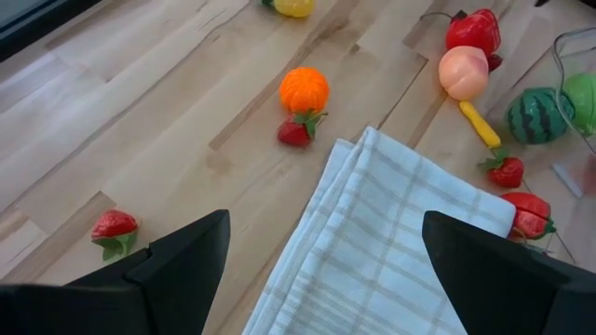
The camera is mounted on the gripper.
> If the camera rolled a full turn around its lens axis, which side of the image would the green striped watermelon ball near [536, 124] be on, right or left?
right
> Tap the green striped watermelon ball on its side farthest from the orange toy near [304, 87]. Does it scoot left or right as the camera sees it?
left
